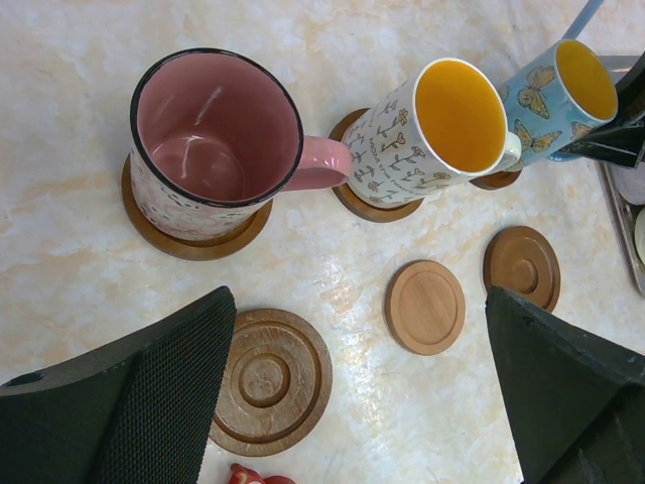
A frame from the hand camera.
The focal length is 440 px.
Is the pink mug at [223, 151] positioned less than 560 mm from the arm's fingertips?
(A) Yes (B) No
A
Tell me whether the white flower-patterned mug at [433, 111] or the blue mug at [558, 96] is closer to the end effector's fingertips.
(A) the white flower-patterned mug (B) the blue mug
A
